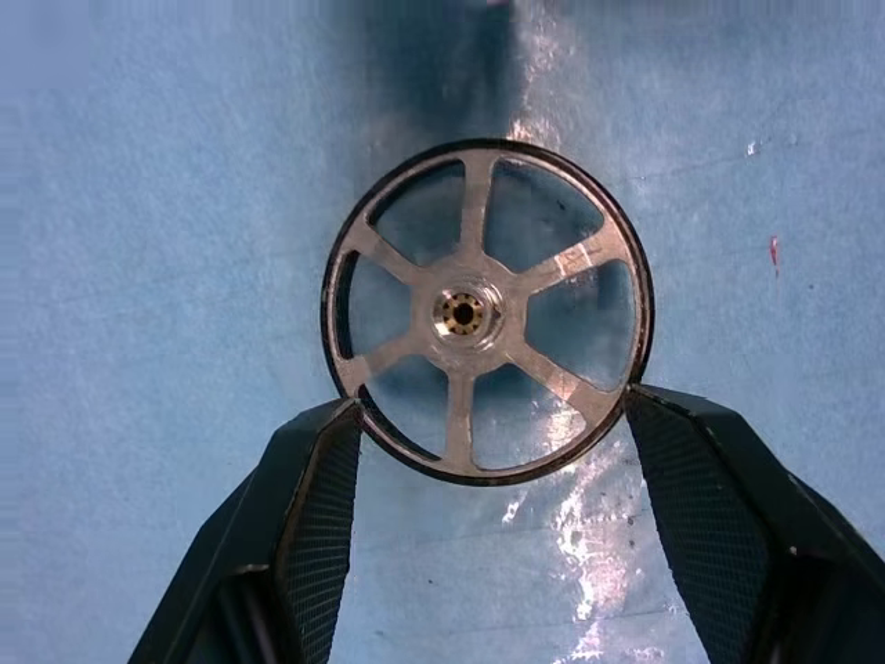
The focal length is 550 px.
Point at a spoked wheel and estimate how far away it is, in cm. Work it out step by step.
Pixel: (468, 314)
Edges: (486, 140), (486, 484)
Span in the image = 484 - 140 = 344 px
Real span: about 9.3 cm
Distance from the camera = focal length * real span / span in the image = 550 * 9.3 / 344 = 14.9 cm
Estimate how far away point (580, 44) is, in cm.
13.7
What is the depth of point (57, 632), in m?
0.210
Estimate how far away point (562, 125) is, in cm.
14.1
